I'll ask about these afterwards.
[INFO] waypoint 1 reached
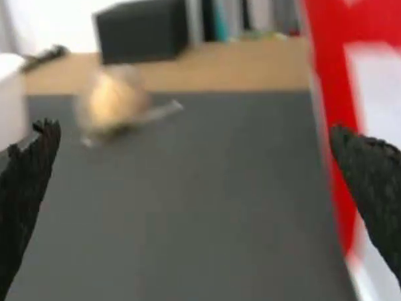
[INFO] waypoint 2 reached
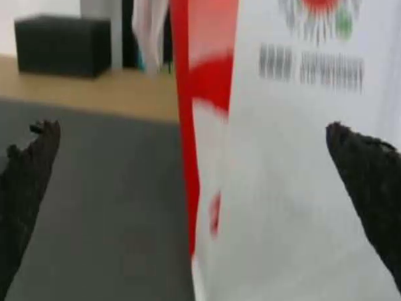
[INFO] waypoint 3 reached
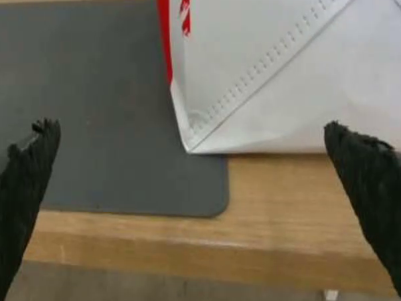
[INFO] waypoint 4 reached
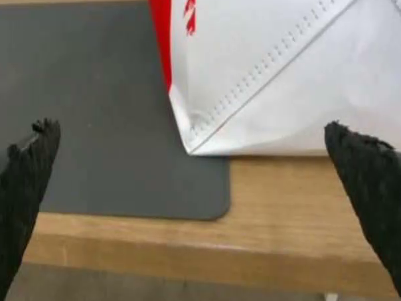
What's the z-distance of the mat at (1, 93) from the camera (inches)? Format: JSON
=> {"value_in": 13.6}
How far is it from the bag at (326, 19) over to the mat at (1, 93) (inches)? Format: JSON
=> {"value_in": 13.2}
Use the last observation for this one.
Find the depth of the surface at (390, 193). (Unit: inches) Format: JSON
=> {"value_in": 4.1}
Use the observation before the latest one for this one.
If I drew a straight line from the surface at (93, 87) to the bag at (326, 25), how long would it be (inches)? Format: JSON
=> {"value_in": 9.7}
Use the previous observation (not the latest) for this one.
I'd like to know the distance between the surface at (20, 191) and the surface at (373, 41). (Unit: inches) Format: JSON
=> {"value_in": 8.3}
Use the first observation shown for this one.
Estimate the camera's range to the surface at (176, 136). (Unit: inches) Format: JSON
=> {"value_in": 18.5}
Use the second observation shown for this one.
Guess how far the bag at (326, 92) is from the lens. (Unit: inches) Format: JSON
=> {"value_in": 8.3}
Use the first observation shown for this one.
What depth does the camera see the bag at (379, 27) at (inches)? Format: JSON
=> {"value_in": 6.4}
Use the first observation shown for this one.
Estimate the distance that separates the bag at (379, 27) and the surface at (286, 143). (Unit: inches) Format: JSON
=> {"value_in": 10.4}
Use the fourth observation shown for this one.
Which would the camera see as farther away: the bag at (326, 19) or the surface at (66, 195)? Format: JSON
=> {"value": "surface at (66, 195)"}
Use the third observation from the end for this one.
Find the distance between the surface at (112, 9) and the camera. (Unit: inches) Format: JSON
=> {"value_in": 39.9}
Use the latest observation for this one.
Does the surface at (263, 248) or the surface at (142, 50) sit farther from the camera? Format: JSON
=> {"value": "surface at (142, 50)"}
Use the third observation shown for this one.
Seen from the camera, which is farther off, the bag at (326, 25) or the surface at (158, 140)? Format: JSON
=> {"value": "surface at (158, 140)"}
